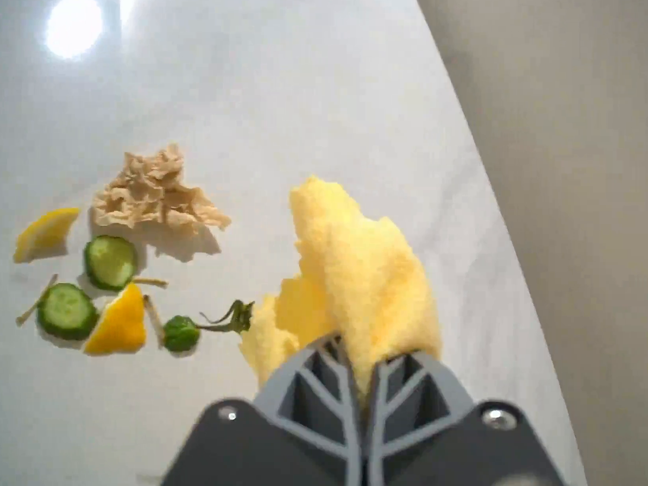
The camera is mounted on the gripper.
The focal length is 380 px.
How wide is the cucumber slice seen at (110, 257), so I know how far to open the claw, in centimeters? 2.7 centimeters.
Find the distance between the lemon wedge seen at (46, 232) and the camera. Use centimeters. 17.1 centimeters.
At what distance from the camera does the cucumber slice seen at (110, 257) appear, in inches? 7.6 inches.
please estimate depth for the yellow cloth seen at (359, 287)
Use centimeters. 10.0 centimeters.
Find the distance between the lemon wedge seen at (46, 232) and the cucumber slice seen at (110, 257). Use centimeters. 3.4 centimeters.
